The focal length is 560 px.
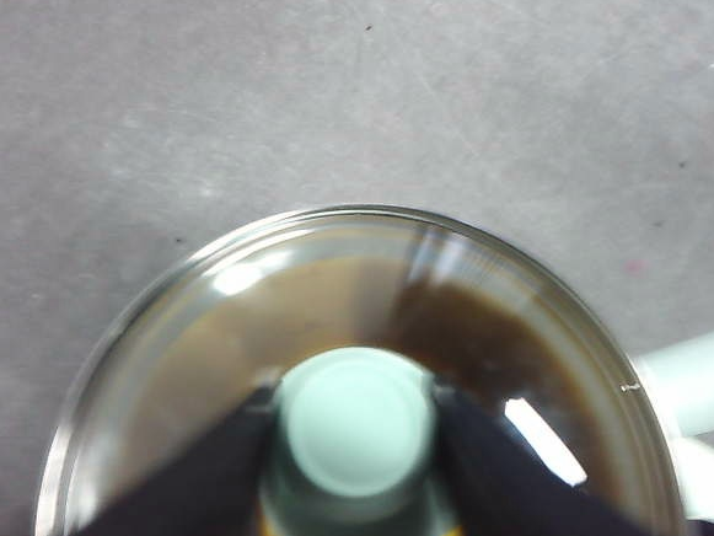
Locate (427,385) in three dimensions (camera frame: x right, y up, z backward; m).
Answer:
(0.014, -0.024, -0.116)

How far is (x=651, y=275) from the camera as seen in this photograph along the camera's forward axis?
32.7 centimetres

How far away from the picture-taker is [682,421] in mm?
179

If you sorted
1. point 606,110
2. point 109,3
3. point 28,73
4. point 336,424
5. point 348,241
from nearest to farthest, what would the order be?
point 336,424 → point 348,241 → point 606,110 → point 28,73 → point 109,3

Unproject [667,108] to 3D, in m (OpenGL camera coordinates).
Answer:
(0.214, 0.110, -0.386)

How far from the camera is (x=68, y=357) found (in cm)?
30.9

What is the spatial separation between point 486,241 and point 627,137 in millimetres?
256

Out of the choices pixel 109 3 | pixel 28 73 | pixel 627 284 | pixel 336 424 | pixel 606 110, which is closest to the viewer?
pixel 336 424

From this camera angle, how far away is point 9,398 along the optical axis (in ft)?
0.981

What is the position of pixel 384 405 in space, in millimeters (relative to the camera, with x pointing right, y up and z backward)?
(5, -27, -109)

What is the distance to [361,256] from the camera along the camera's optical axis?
17.7 cm

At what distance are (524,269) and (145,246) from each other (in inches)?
9.75

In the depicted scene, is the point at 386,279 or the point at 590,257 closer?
the point at 386,279

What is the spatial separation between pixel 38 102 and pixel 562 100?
37.1 centimetres

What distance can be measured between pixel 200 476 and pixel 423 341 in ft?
0.363

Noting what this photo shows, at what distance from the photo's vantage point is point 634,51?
1.353 ft

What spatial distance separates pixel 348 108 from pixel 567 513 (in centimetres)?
35.3

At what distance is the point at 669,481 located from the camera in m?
0.145

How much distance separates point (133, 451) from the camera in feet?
0.502

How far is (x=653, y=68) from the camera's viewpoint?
1.324 feet

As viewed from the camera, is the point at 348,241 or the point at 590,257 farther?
the point at 590,257

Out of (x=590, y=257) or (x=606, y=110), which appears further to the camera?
(x=606, y=110)

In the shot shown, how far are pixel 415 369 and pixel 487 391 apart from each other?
0.220ft
